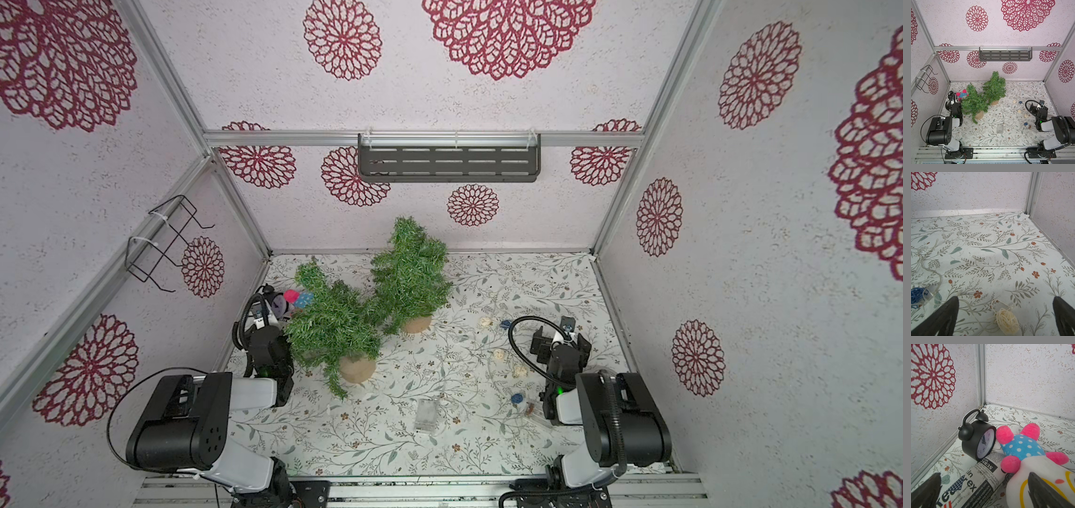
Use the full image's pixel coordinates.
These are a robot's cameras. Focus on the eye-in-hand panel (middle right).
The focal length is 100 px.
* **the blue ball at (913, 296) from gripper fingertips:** 161mm.
